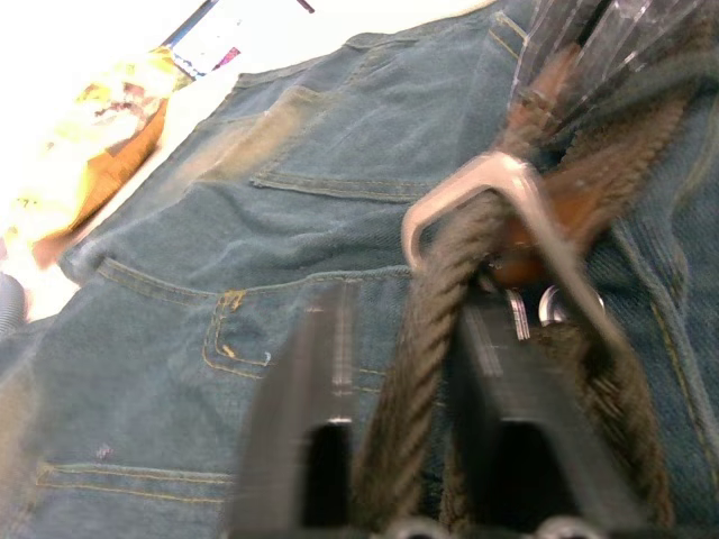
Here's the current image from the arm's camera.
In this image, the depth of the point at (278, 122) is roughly 32.8 cm.
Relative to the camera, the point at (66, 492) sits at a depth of 17.4 cm.
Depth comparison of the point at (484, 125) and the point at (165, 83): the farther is the point at (165, 83).
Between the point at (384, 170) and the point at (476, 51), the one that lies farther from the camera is the point at (476, 51).
